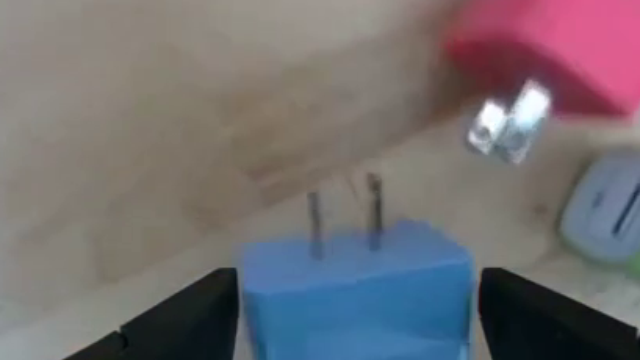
**Question:** To shift the view from the pale blue plug block @ (357, 327) toward the red block @ (604, 3), should the camera pan left or right?
**Answer:** right

**Question:** To drag a cursor across this photo from the red block @ (604, 3) to the pale blue plug block @ (357, 327), which way would you move the mouse, left or right?
**Answer:** left

**Question:** Trimming the image from the bottom edge upward, which of the red block @ (604, 3) or the pale blue plug block @ (357, 327) stays visible longer?
**Answer:** the red block

